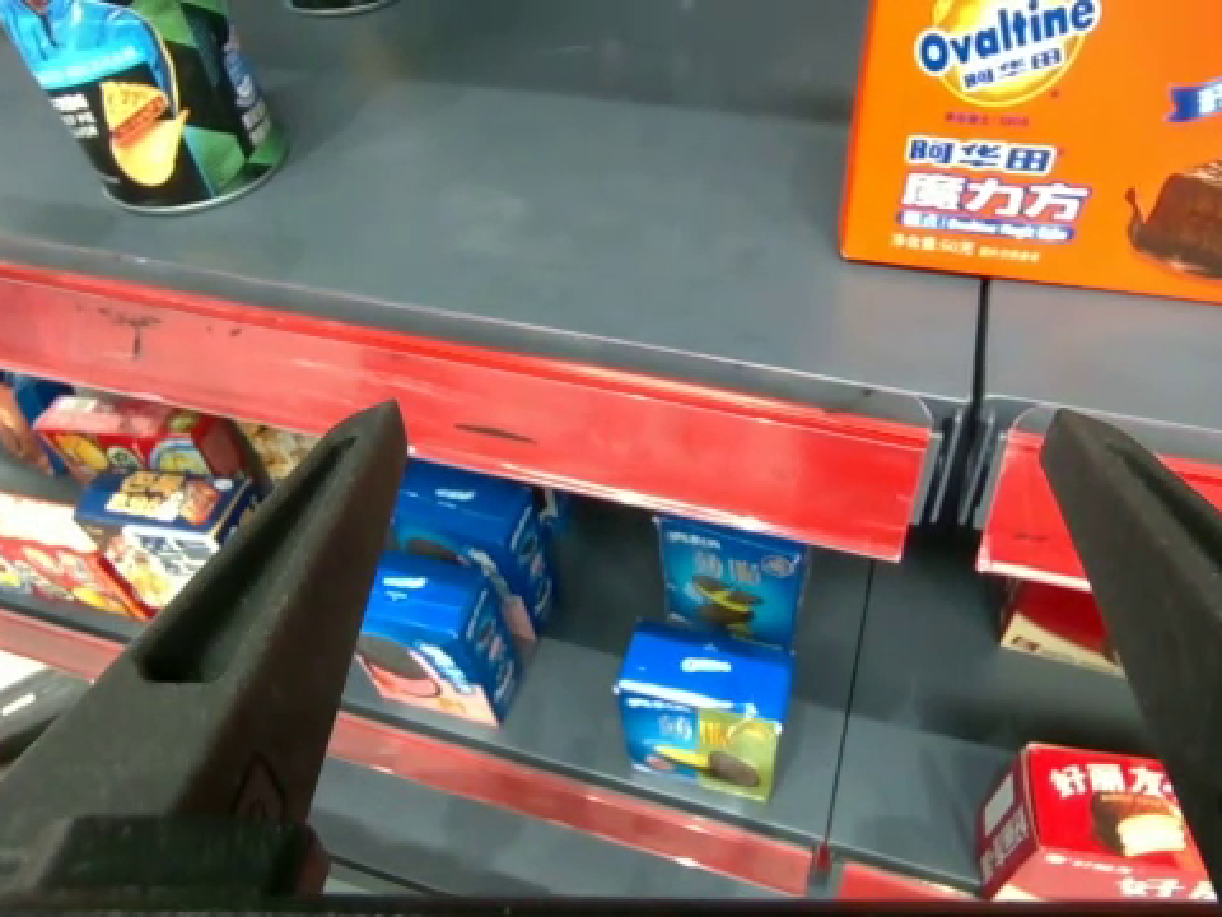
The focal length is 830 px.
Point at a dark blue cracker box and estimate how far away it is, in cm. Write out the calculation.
Location: (706, 683)
Endpoints: (618, 690), (782, 726)
Span in the image = √((782 − 618)² + (726 − 690)²) = 168 px
True span ≈ 9.7 cm
Depth = focal length × true span ÷ span in the image = 830 × 9.7 ÷ 168 = 47.9 cm
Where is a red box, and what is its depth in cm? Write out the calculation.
Location: (105, 434)
Endpoints: (44, 439), (240, 439)
Span in the image = 240 − 44 = 196 px
True span ≈ 15.8 cm
Depth = focal length × true span ÷ span in the image = 830 × 15.8 ÷ 196 = 66.9 cm
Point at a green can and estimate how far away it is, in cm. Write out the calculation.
Location: (141, 67)
Endpoints: (64, 119), (237, 46)
Span in the image = √((237 − 64)² + (119 − 46)²) = 188 px
True span ≈ 6.2 cm
Depth = focal length × true span ÷ span in the image = 830 × 6.2 ÷ 188 = 27.4 cm
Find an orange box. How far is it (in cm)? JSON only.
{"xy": [1197, 151], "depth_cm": 21.3}
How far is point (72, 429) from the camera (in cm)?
65.6
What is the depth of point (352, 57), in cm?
38.4
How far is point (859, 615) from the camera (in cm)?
65.4
